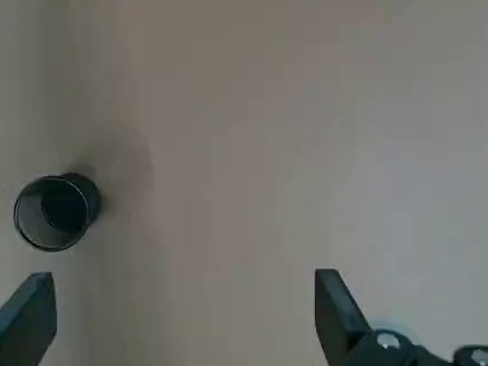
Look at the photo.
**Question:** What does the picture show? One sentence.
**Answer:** A view from above of a black cup-like container on a bare surface, with the two dark jaws of a gripper at the bottom edge.

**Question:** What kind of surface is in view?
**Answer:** It's a plain, smooth, pale greyish-beige surface.

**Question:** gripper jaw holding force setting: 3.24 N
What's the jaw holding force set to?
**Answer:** The jaw holding force is set to 3.24 N.

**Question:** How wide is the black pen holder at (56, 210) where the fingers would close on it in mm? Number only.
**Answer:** 108

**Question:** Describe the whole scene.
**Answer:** A black, open-topped cylindrical container sits on a plain pale surface at the left of the view. Dark gripper fingers come in from the bottom left and bottom right corners. The rest of the surface looks empty.

